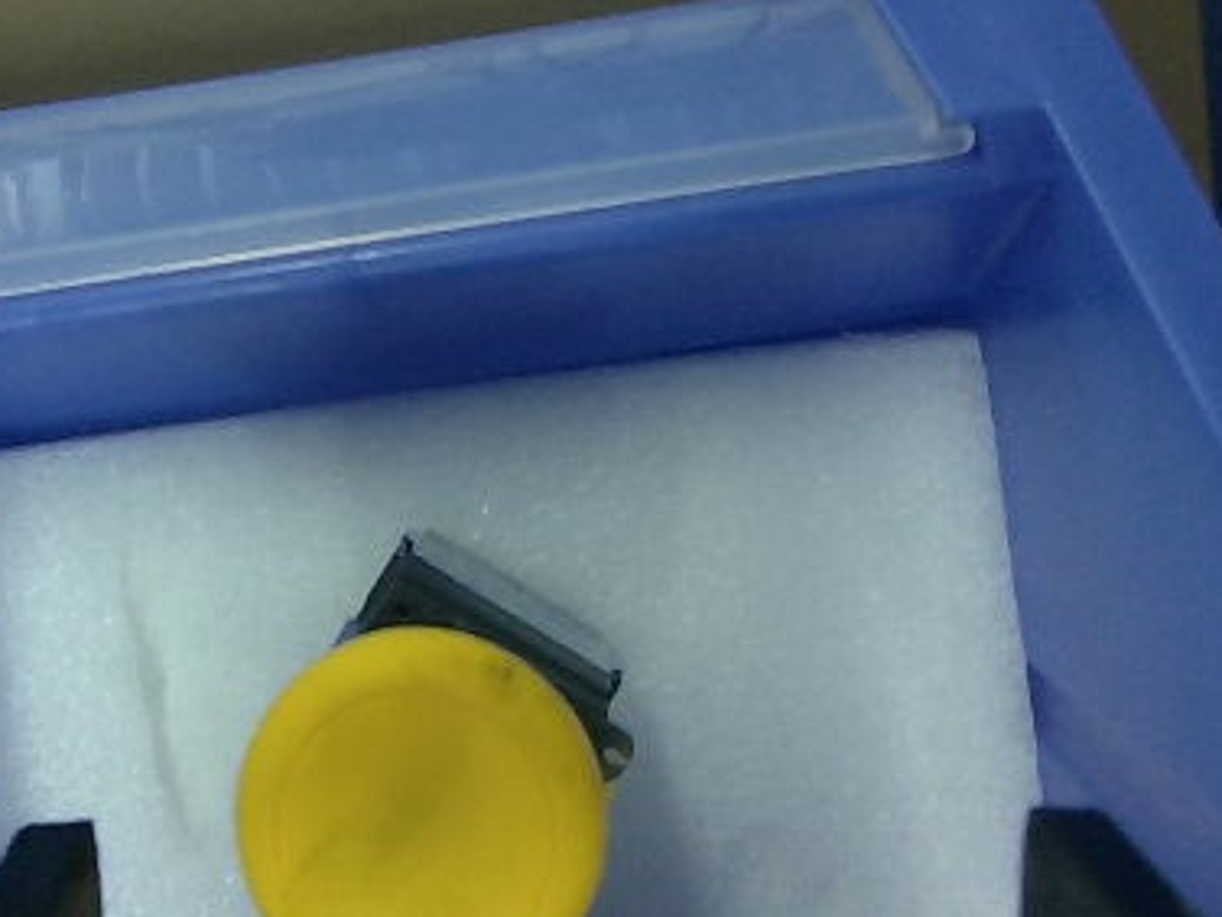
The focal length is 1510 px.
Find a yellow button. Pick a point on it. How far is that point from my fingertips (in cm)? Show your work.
Where the fingertips would meet: at (548, 852), depth ~ 16.0 cm
Yellow button: at (417, 801), depth ~ 15.1 cm
Ahead = object depth - fingertip depth = 15.1 - 16.0 = -0.9 cm
Right of the fingertips ~ -1.4 cm
Down from the fingertips ~ -0.8 cm
Distance = sqrt(ahead**2 + right**2 + down**2) = sqrt((-0.9)**2 + (-1.4)**2 + (-0.8)**2) = 1.8 cm
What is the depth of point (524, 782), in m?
0.150
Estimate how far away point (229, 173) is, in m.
0.201
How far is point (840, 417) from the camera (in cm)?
22.8
